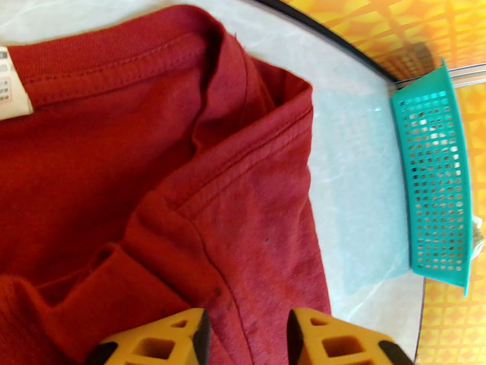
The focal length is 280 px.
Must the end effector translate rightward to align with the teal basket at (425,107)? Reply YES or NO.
YES.
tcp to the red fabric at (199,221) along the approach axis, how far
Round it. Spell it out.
Two centimetres.
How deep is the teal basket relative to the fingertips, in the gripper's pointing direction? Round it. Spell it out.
Twenty-five centimetres.
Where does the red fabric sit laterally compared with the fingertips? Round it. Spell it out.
One centimetre to the left.
